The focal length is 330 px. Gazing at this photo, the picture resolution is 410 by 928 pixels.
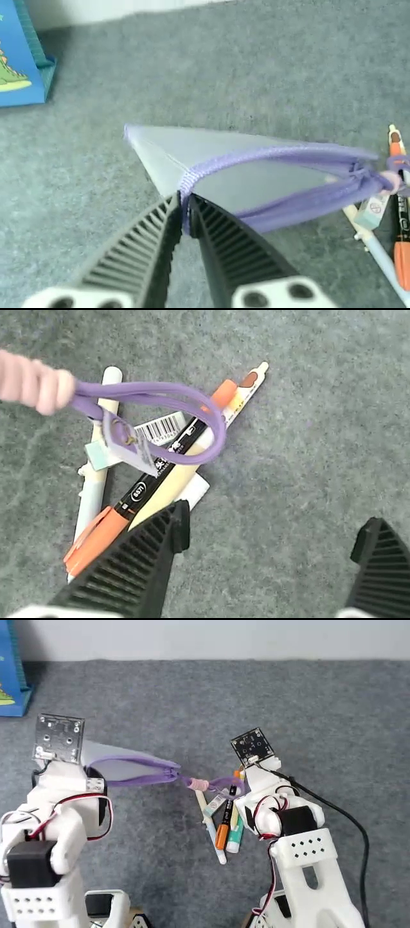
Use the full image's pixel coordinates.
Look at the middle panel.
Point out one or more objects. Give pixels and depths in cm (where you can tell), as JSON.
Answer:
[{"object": "black pen", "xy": [162, 473]}, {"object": "purple loop strap", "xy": [163, 414], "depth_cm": 21.3}, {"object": "orange marker", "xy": [100, 537], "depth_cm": 18.2}]

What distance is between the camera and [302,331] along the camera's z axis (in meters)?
0.23

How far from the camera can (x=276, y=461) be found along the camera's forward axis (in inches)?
8.59

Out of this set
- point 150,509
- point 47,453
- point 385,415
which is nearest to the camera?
point 150,509

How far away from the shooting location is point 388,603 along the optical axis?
79 mm

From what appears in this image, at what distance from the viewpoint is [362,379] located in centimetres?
23.1

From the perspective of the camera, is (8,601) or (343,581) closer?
(8,601)

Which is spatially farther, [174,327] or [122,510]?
[174,327]

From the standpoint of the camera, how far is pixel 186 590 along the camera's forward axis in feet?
0.67

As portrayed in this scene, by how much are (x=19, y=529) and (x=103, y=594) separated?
143 mm

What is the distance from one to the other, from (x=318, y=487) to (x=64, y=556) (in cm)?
16.6

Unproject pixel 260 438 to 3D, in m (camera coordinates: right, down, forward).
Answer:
(0.038, -0.017, 0.219)

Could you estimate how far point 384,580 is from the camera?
0.282 feet

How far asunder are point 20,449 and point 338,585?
0.22 metres

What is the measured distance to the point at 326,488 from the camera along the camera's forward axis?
0.22m

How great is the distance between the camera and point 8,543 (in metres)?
0.20

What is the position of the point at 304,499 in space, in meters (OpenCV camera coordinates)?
(0.067, 0.024, 0.218)

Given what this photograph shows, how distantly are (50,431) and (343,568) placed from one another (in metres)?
0.21
